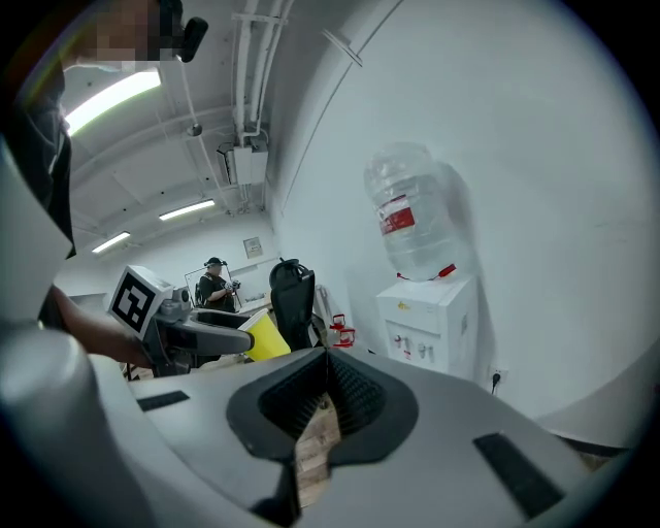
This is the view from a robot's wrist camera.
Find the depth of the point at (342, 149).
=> ~0.90 m.
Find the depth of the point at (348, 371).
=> ~0.08 m.
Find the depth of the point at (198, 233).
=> ~3.05 m.
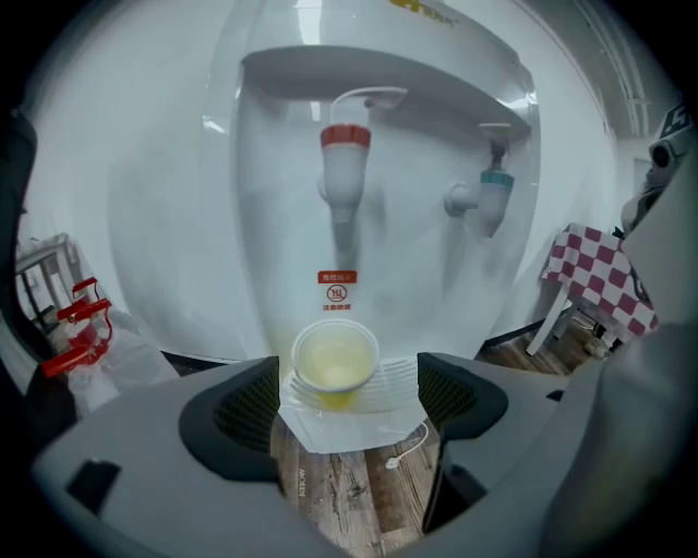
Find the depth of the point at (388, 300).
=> ~0.15 m.
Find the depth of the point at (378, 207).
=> ~0.11 m.
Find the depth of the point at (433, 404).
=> ~0.06 m.
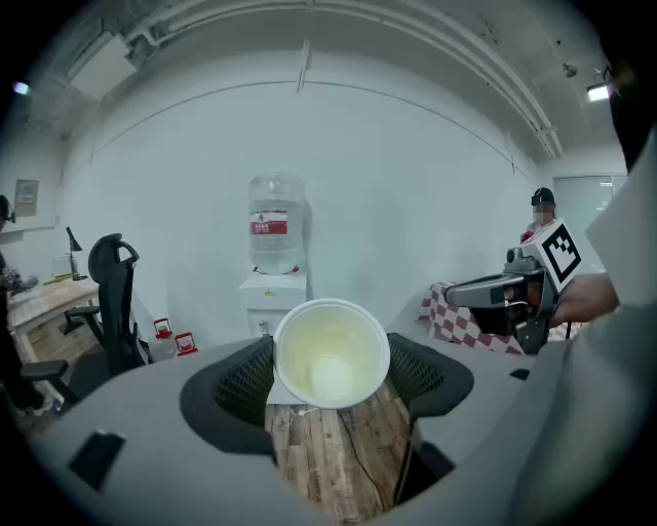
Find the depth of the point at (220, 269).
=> ~0.83 m.
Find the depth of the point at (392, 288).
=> ~1.02 m.
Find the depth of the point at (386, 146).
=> ~0.84 m.
